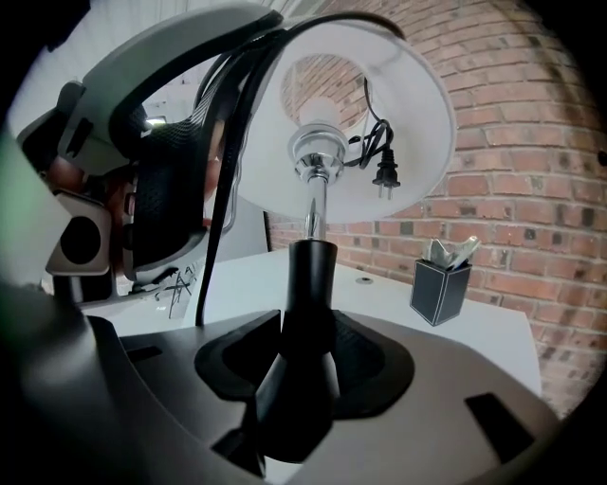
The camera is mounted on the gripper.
I'd like the distance from the camera to pixel <391, 265>. No need to be exact.
Answer: It's roughly 45 centimetres from the lens.
Which sits in front relative to the camera, pixel <419, 275> or pixel <434, 267>?
Answer: I'd say pixel <434, 267>.
Find the difference in distance from the camera, pixel <277, 256> versus pixel <365, 234>. No need to be exact.
Answer: Close to 38 centimetres.
Between pixel <365, 234> and pixel <391, 265>, how far is it? No need to be exact.
Answer: It's about 15 centimetres.
